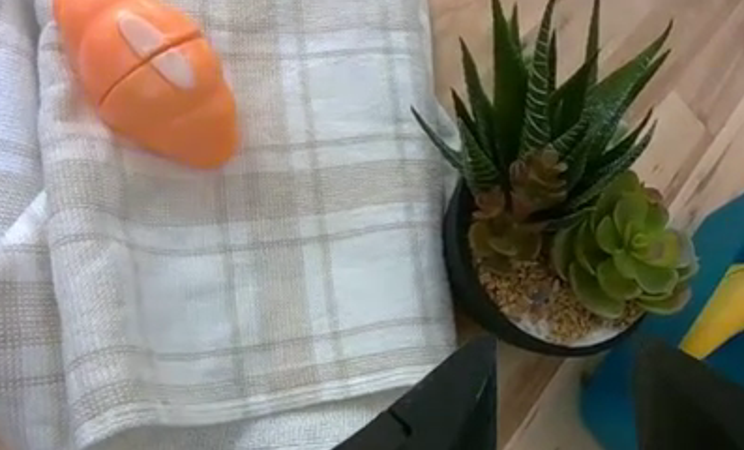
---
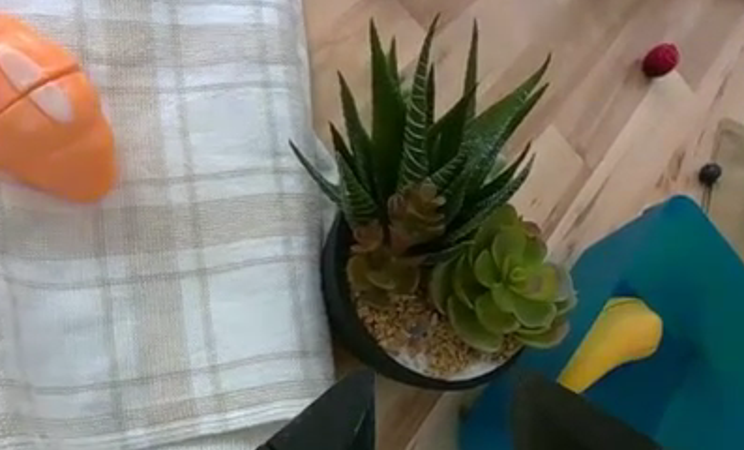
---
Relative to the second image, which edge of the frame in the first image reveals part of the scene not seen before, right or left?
left

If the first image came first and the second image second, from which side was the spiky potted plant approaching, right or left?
right

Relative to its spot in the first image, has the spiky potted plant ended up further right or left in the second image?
left

